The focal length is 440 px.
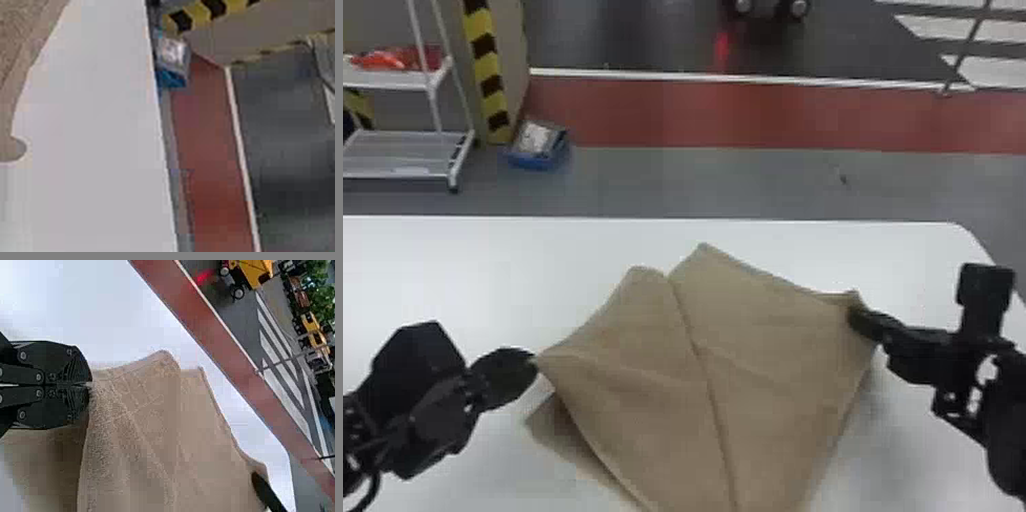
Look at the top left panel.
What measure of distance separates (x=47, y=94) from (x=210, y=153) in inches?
95.53

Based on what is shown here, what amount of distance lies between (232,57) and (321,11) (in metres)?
0.61

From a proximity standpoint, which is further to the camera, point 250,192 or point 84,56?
point 250,192

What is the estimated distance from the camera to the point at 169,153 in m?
2.25

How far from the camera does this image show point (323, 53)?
6658 mm

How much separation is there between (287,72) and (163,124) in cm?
294.0

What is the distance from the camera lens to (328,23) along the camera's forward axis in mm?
2572

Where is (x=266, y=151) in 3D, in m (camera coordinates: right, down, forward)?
(0.778, 0.207, 3.624)

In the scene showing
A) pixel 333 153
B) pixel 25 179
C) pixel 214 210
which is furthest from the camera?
pixel 333 153

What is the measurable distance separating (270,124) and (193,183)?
5.497 feet

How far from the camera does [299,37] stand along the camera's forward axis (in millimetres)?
2705

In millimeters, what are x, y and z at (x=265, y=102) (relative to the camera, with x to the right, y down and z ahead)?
(811, -192, 3883)

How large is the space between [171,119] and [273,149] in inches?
65.73

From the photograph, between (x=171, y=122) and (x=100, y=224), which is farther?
(x=171, y=122)

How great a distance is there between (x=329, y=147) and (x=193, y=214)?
4020mm

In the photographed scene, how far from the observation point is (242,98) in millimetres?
3438

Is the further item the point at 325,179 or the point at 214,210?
the point at 325,179

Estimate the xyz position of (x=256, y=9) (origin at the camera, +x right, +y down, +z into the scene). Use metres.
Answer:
(0.431, -0.573, 2.277)

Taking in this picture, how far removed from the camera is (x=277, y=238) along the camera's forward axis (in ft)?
11.12

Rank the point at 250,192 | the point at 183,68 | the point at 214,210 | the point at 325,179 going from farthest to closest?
the point at 325,179, the point at 250,192, the point at 214,210, the point at 183,68

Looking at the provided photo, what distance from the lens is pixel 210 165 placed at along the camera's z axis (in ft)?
8.70

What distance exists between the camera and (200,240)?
2.33 metres

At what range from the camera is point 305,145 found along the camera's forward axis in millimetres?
4769
